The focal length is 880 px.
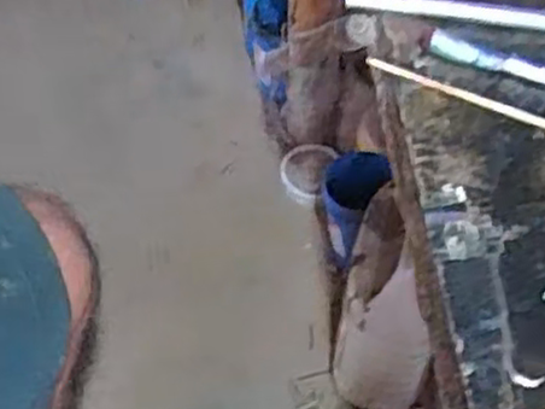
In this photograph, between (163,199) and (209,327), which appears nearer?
(209,327)

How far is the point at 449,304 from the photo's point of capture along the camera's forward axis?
444mm

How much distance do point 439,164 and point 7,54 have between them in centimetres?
97.0

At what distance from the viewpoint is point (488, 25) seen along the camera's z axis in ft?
1.822

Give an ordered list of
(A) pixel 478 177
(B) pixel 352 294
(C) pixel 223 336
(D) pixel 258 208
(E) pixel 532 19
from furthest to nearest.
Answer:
(D) pixel 258 208 → (C) pixel 223 336 → (B) pixel 352 294 → (E) pixel 532 19 → (A) pixel 478 177

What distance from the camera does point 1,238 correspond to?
1.602 feet

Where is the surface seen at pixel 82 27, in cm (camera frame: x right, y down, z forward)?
(-29.4, -27.5, 137.6)

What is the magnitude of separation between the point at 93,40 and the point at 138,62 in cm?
11.5

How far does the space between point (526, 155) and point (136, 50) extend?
866mm

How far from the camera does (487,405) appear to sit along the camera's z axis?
409 mm

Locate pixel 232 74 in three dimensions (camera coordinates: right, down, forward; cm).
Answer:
(-5.5, -17.9, 120.4)

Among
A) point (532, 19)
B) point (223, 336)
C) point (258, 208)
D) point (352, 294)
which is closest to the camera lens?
point (532, 19)

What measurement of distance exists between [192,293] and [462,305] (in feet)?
2.127

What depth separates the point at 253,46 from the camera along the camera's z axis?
1180 millimetres

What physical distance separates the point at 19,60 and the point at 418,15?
0.868 metres

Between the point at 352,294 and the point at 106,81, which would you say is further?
the point at 106,81

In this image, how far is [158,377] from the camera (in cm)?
99.2

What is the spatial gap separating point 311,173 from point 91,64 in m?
0.366

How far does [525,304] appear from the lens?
44.4cm

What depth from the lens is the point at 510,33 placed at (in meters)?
0.554

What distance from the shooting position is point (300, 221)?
1108 millimetres

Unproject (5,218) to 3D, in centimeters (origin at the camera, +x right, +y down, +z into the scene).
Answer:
(-14.9, 0.8, 49.9)

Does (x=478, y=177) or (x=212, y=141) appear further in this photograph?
(x=212, y=141)
